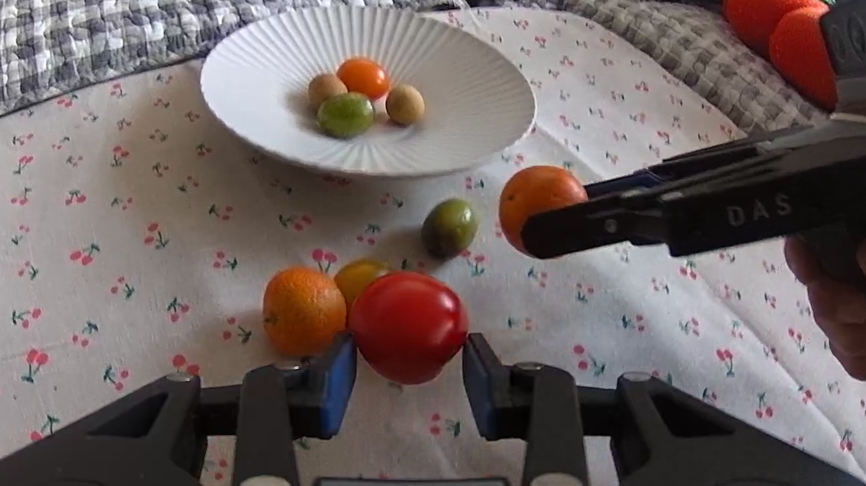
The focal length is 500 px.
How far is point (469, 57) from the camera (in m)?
0.35
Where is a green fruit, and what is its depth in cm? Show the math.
Position in the image: (448, 228)
Edge pixels: (423, 245), (474, 211)
Size in pixels = √((474 - 423)² + (245 - 211)²) = 61 px
True size ≈ 3.1 cm
Depth = focal length × true size / size in pixels = 500 × 3.1 / 61 = 25.4 cm
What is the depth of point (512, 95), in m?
0.32
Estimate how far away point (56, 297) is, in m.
0.20
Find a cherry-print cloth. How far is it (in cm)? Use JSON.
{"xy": [51, 259], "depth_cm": 21.0}
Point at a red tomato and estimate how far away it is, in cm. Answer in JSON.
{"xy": [407, 326], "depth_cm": 13.7}
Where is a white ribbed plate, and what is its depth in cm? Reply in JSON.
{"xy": [456, 74], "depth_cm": 35.1}
